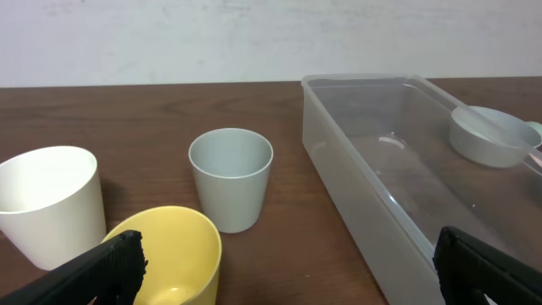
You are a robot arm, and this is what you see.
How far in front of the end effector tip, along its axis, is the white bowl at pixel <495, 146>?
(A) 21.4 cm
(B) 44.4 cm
A

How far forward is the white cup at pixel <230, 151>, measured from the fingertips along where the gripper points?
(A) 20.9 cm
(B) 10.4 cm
A

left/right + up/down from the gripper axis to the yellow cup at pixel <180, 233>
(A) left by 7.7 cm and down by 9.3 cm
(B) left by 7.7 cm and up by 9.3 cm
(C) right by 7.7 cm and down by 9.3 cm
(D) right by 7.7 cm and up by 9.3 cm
A

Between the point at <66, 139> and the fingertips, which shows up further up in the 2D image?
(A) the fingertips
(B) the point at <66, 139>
B

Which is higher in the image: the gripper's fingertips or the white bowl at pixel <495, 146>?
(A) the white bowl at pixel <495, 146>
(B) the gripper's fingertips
A

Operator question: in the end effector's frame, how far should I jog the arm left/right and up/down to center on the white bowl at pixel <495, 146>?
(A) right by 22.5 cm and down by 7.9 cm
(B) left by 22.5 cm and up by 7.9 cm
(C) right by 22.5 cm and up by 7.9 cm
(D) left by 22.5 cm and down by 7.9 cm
A

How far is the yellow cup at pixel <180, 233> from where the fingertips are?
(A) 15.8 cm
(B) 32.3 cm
A

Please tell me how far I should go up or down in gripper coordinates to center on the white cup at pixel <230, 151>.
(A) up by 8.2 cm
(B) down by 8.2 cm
B

